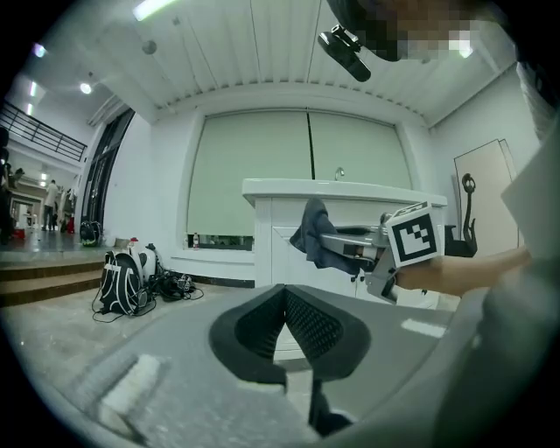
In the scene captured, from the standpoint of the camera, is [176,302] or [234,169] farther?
[234,169]

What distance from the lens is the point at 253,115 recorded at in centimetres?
167.2

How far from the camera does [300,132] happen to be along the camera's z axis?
5.409ft

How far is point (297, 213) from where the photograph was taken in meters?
0.392

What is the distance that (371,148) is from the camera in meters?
1.619

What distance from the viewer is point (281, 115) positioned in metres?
1.672

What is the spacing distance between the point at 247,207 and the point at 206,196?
58.1 centimetres

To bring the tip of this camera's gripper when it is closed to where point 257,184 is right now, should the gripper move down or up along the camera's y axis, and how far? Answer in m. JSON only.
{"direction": "up", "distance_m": 0.156}

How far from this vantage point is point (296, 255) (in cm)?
38.4

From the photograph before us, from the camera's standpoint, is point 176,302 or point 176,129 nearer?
point 176,302

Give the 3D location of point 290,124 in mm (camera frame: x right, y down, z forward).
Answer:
(126, -1388, 1658)

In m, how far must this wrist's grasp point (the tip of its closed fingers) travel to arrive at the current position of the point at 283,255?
0.273

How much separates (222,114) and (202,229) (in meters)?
1.835

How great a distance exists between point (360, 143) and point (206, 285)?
109.31 inches

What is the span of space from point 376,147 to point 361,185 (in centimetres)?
201.1

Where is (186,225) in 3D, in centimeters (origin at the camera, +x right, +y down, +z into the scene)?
(-126.4, 6.3, 154.7)

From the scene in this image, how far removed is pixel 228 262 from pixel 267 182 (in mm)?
1229

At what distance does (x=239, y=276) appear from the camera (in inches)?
51.64

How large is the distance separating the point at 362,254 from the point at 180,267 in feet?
5.965

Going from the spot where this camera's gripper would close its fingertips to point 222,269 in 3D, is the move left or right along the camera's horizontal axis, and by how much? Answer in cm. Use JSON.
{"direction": "left", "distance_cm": 64.5}

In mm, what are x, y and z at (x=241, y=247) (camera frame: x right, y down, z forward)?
(-477, 322, 1545)

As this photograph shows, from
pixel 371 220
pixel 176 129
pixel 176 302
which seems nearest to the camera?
pixel 371 220

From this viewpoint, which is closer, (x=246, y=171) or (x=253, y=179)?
(x=253, y=179)

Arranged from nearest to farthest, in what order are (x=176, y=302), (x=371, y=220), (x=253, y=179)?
(x=253, y=179)
(x=371, y=220)
(x=176, y=302)

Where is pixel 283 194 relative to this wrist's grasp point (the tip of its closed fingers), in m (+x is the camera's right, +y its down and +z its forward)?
(0.000, -0.128, 0.263)

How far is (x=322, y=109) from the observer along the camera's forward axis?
1.660 metres

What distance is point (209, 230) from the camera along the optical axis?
1.539 m
